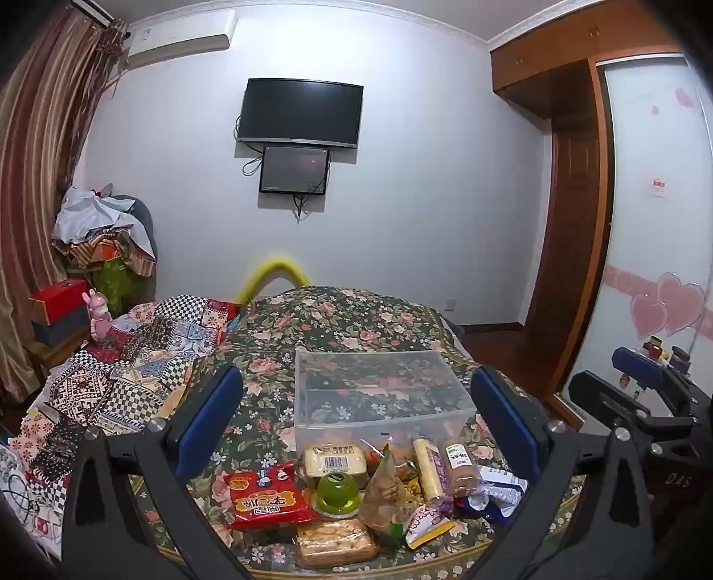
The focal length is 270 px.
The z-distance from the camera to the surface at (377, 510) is eight inches.
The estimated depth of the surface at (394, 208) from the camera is sixty-nine inches.
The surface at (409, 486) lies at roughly ten inches from the camera.
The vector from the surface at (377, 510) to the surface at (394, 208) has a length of sixty-eight inches.
